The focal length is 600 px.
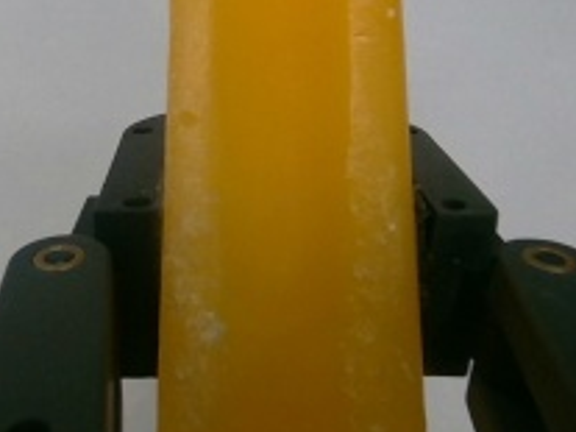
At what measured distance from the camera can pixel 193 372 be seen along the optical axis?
73mm

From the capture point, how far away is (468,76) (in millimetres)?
223

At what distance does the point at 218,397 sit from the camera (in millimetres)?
72

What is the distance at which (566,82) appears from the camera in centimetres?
23.1

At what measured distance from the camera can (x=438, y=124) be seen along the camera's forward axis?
0.216 m

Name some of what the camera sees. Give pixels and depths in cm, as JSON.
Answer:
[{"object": "block", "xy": [288, 190], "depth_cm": 7.8}]

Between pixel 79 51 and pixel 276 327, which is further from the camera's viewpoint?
pixel 79 51

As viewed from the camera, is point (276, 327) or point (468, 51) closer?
point (276, 327)

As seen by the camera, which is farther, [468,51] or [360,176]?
[468,51]

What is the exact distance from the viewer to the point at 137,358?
8.4 cm

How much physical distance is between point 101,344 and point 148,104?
0.148 meters

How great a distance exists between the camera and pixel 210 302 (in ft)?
0.244

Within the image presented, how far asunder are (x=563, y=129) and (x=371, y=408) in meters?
0.185

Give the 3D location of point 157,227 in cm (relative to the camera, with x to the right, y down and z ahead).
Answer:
(-1.8, 0.1, 8.1)

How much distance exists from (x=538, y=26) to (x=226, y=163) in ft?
0.653

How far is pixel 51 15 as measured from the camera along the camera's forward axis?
197mm

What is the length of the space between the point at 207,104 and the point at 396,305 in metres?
0.035

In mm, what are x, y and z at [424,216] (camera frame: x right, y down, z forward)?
(18, 0, 85)
